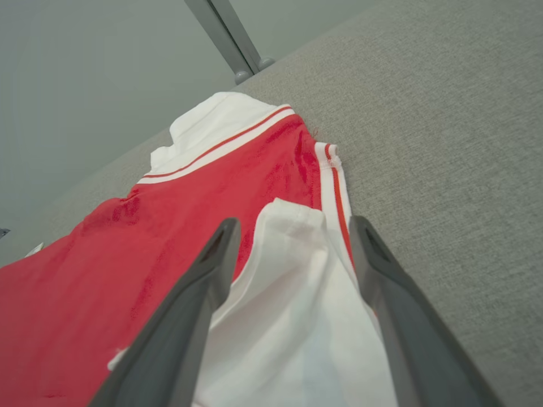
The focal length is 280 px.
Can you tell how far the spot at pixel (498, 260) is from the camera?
Looks like 4.7 inches.
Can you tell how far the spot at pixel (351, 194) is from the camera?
Looks like 6.7 inches.
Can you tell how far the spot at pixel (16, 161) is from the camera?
Looks like 30.4 inches.
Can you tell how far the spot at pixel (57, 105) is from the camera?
Looks like 26.5 inches.
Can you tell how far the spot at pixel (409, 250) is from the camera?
Looks like 5.5 inches.
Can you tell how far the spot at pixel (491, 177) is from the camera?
Looks like 5.4 inches.
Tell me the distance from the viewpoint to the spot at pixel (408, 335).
2.5 inches or so.
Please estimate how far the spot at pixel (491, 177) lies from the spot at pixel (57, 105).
About 33.5 inches apart.
